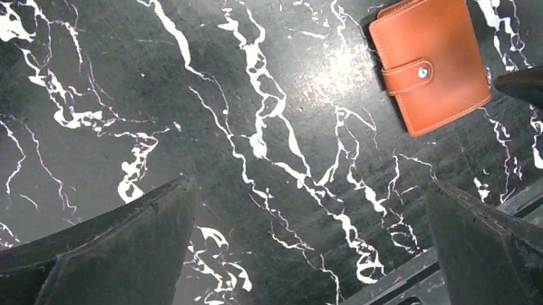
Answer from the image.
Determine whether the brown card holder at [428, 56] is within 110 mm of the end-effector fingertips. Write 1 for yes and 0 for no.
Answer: 0
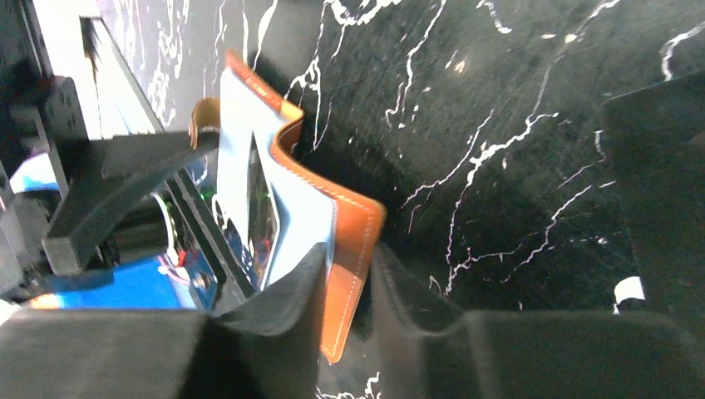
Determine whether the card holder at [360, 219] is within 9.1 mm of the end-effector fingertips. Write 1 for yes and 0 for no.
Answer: 0
